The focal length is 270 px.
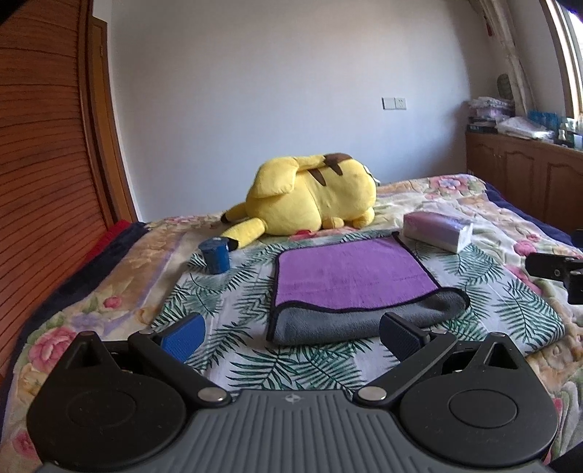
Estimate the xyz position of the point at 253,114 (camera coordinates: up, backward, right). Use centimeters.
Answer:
(87.3, -154.5, -25.8)

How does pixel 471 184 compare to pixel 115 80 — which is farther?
pixel 115 80

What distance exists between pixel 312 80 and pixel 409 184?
98.1 centimetres

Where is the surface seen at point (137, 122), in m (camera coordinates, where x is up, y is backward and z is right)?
(0.907, -1.501, -1.091)

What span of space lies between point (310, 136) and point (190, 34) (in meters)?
1.121

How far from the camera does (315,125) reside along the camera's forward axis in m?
1.587

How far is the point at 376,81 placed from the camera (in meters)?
1.454

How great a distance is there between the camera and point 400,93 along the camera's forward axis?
4.861 feet

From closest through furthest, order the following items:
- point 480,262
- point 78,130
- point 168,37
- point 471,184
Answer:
point 480,262, point 78,130, point 471,184, point 168,37

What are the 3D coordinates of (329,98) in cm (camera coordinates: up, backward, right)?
(97.1, -151.2, 22.3)

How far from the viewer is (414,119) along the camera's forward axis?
1.552 m

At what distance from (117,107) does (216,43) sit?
0.832 meters

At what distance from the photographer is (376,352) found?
1.036ft

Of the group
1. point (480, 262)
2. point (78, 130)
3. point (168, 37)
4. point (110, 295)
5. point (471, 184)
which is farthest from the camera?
point (168, 37)

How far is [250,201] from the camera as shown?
0.740 m

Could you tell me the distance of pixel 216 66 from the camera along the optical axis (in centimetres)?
138.8

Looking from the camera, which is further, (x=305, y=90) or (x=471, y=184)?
(x=305, y=90)

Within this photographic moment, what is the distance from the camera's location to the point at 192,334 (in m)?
0.121

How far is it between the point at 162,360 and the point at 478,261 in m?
0.575

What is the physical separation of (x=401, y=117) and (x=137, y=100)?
1.814 m

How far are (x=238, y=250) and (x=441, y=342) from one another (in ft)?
2.033

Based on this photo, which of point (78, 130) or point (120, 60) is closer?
point (78, 130)

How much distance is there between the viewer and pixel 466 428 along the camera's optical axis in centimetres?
4.2
